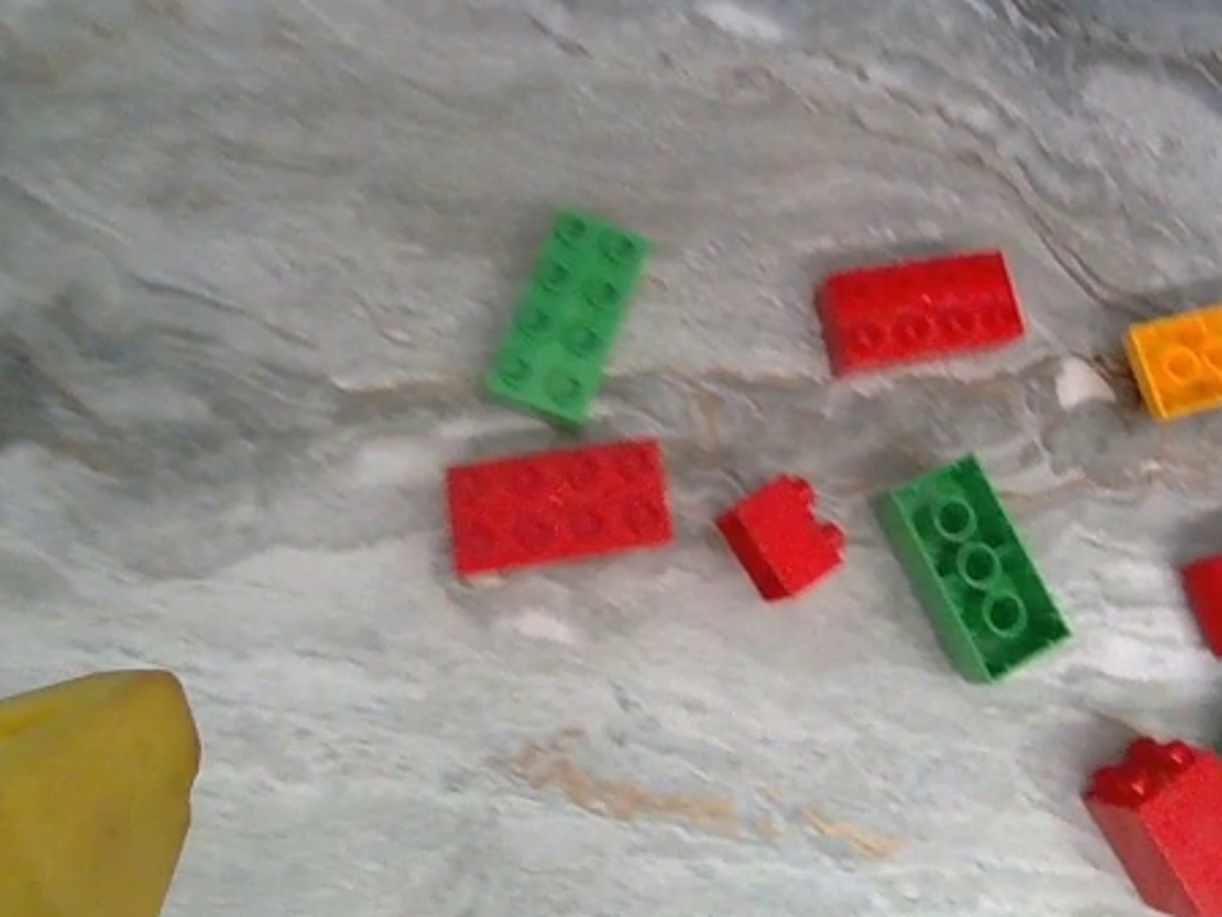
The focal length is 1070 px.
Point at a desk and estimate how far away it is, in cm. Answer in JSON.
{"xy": [151, 161], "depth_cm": 34.0}
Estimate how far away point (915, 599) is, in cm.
34.3
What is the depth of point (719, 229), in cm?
36.9
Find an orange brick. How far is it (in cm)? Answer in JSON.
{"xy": [1217, 352], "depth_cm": 37.0}
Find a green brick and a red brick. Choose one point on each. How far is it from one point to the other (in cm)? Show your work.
Green brick: at (567, 314), depth ~ 33.0 cm
Red brick: at (918, 311), depth ~ 35.3 cm
Gap across the image ~ 11.3 cm
Depth gap = 35.3 - 33.0 = 2.3 cm
Distance = sqrt(gap across the image**2 + depth gap**2) = sqrt(11.3**2 + 2.3**2) = 11.5 cm
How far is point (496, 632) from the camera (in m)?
0.318
